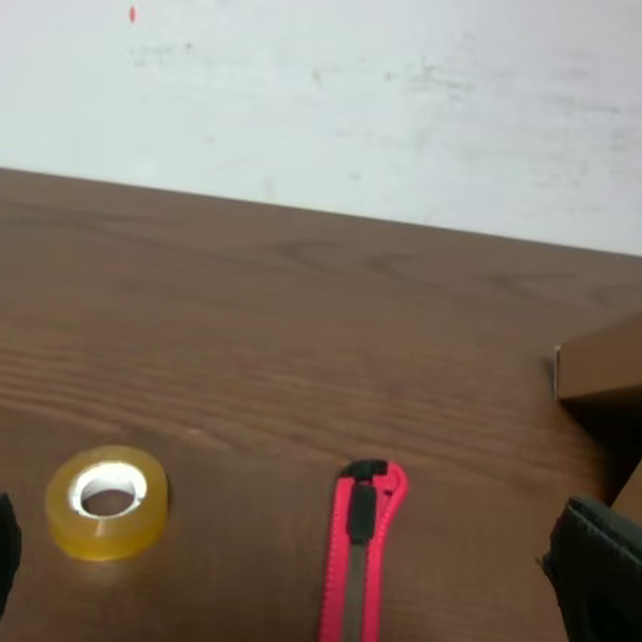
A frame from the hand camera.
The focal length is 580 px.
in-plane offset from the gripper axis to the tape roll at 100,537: 8 cm left and 13 cm down
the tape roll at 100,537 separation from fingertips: 19 cm
